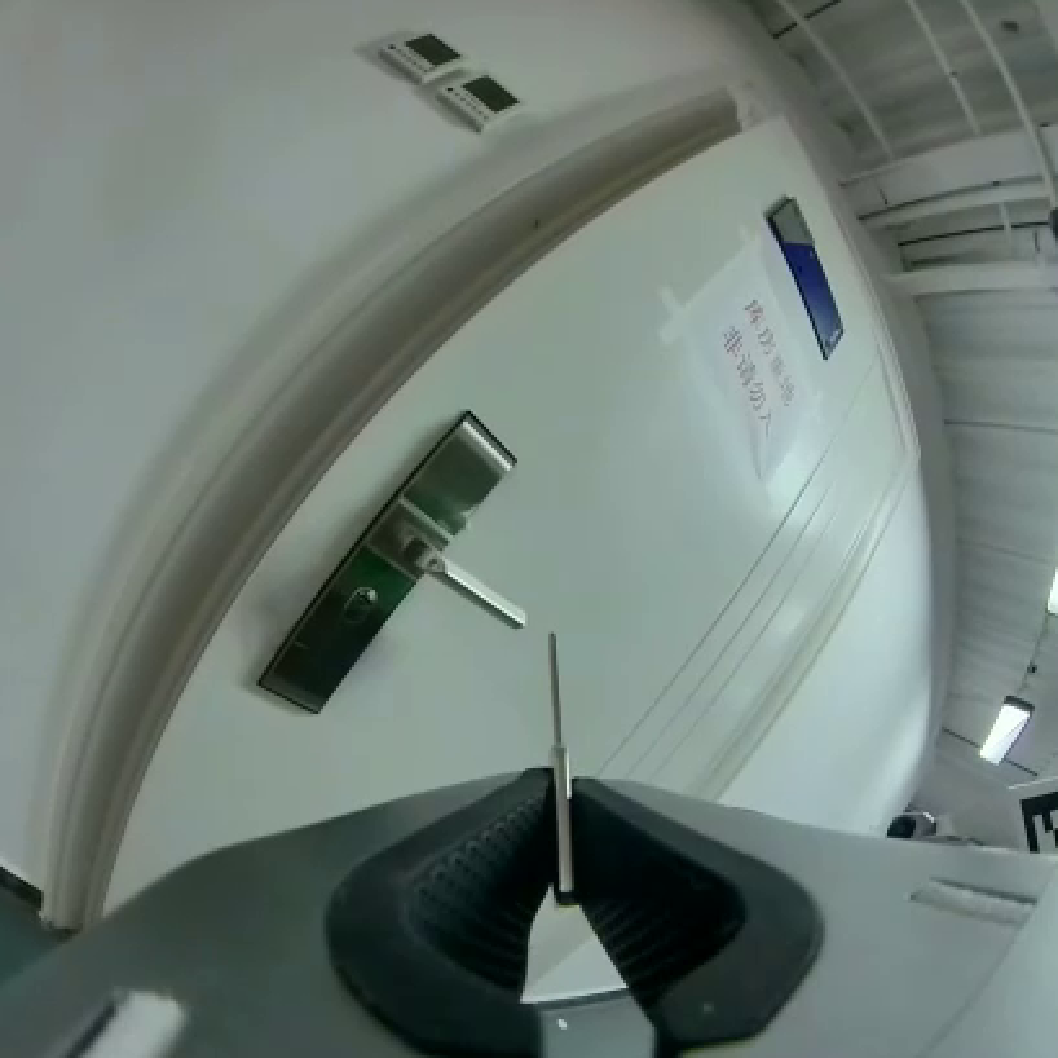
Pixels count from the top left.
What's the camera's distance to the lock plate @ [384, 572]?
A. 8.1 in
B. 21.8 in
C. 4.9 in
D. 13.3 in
D
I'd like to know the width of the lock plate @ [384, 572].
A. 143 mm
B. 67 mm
B
